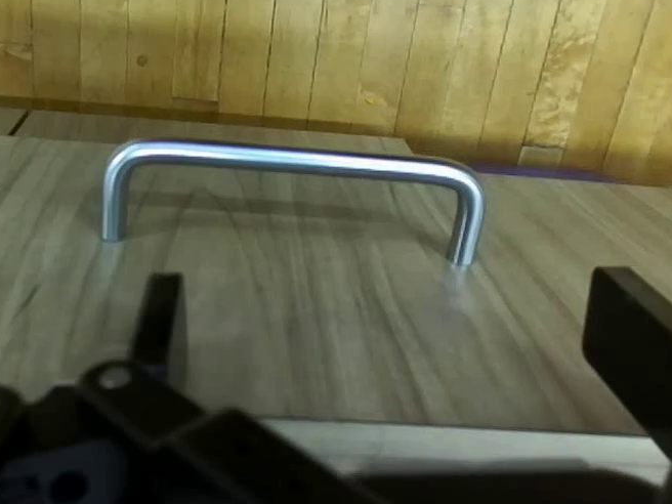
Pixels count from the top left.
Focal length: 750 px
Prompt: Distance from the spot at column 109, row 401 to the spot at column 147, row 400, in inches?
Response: 0.2

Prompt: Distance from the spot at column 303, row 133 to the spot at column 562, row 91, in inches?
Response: 14.1

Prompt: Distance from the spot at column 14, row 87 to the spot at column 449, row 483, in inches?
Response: 36.2

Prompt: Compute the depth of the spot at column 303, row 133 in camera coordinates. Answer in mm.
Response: 879

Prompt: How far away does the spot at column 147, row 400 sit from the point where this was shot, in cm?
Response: 10.5

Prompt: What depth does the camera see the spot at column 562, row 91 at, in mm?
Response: 1002

